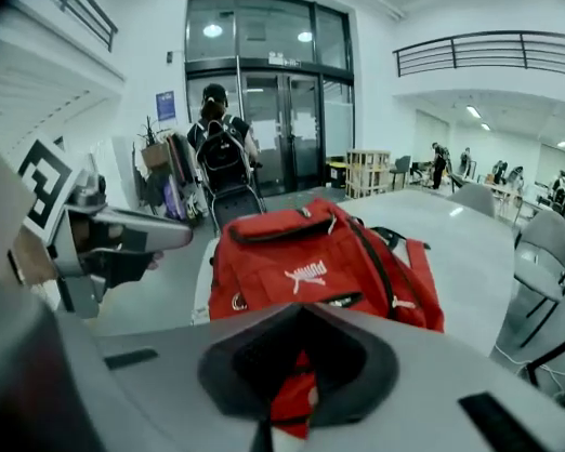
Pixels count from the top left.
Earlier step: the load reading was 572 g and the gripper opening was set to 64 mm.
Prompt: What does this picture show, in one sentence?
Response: A gripper is held over a red Puma bag on a pale table in a bright room, with a person standing near glass doors and other people in the background.

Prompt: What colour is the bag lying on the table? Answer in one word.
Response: Red

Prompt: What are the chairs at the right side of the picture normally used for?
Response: Sitting on

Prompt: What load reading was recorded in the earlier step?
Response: 572 g

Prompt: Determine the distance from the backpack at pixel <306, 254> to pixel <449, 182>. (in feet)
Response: 17.4 feet

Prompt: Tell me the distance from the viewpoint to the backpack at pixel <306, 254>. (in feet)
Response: 1.0 feet

